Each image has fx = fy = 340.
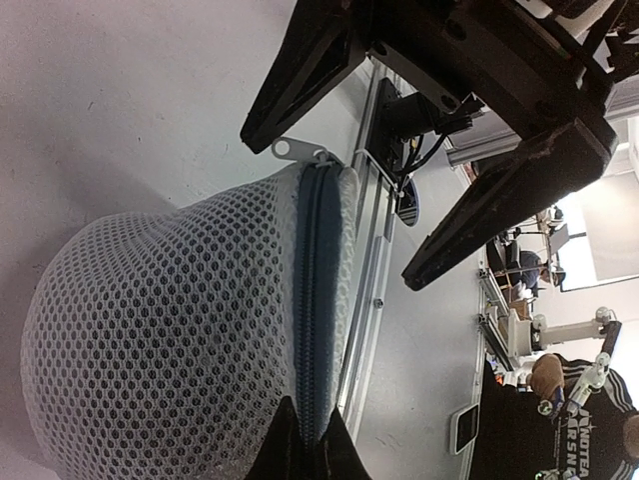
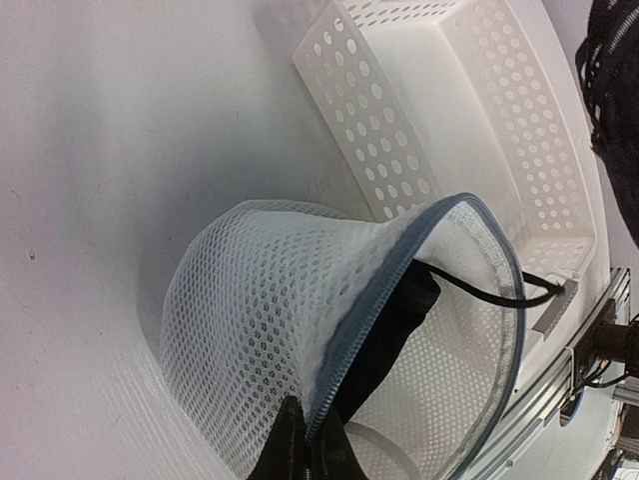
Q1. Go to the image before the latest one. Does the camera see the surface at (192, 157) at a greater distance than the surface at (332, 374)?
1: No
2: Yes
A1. 2

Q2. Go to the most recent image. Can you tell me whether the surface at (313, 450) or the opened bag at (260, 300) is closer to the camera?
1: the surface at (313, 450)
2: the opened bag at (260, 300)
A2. 1

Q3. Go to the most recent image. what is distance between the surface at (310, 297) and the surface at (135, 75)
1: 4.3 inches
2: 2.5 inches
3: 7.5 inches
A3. 3

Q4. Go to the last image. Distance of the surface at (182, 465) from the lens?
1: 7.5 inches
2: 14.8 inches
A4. 1

